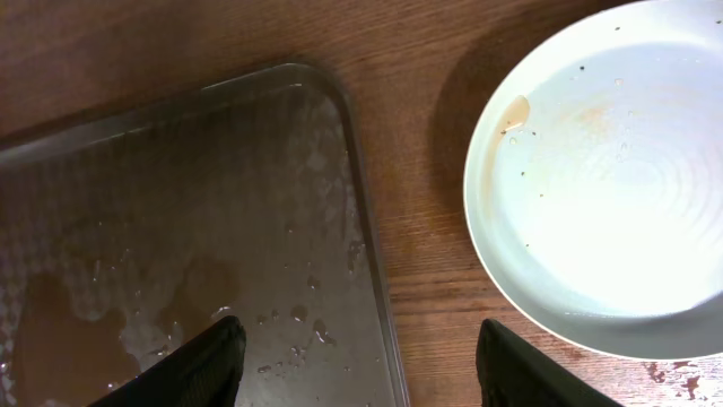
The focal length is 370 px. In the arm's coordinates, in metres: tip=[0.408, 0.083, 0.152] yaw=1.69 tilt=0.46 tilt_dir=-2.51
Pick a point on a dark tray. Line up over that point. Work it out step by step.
Dark tray: pixel (186, 216)
Where the gripper would land: (415, 245)
Gap right in the picture ~ -0.181 m
Gap up in the picture ~ 0.017 m
Picture right, in the arm's axes = (cos(yaw), sin(yaw)) = (cos(1.69), sin(1.69)) = (-0.119, 0.993)
Picture up, in the arm's axes = (-sin(yaw), cos(yaw)) = (-0.993, -0.119)
Move = gap right * picture right + gap up * picture up = -0.181 * (-0.119, 0.993) + 0.017 * (-0.993, -0.119) = (0.005, -0.182) m
Goal = tip + move = (0.408, 0.083) + (0.005, -0.182) = (0.413, -0.099) m
Length of the move = sqrt(0.005**2 + (-0.182)**2) = 0.182 m
Lined up already (within 0.02 m)? 0.182 >= 0.02, so no
